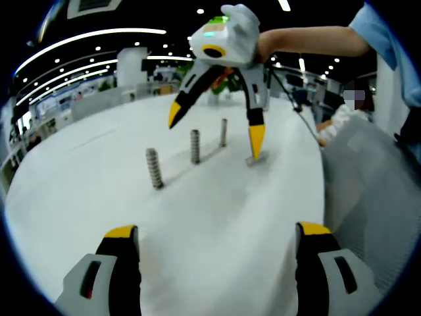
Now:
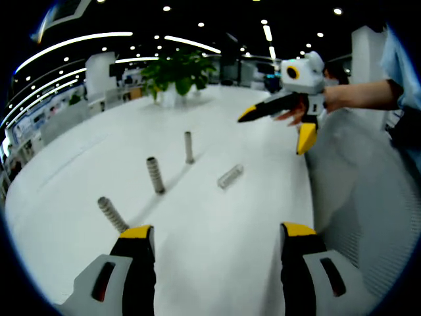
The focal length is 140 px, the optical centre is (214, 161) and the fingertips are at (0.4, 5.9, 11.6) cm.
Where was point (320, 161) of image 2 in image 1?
[335, 173]
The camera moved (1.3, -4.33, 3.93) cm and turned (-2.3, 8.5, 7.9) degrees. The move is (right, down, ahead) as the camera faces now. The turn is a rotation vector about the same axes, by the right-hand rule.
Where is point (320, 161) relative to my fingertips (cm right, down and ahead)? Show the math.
In image 1: (335, 173)
Lens distortion: too large to triangulate
Estimated depth ≈ 23.0 cm
Right of the camera ≈ 21.9 cm
Down from the camera ≈ 0.1 cm
From the fingertips = (right, down, depth) − fingertips = (21.9, 0.1, 23.0) − (0.4, 5.9, 11.6) = (21.5, -5.8, 11.4) cm
Between the fingers? no
